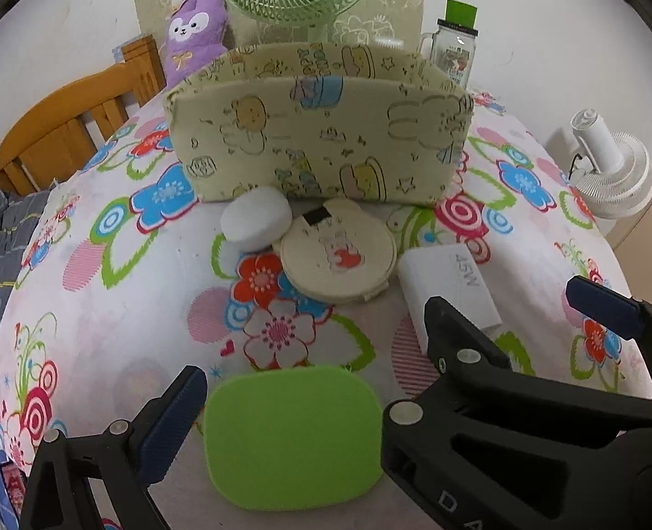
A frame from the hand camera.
- Point 466,119 — depth?
- 141 millimetres.
- What's the distance between point 220,328 and point 253,224?
- 67 millimetres.
- Check whether the distance from the camera to point 253,224 is below 120 millimetres. (Y/N)
- N.
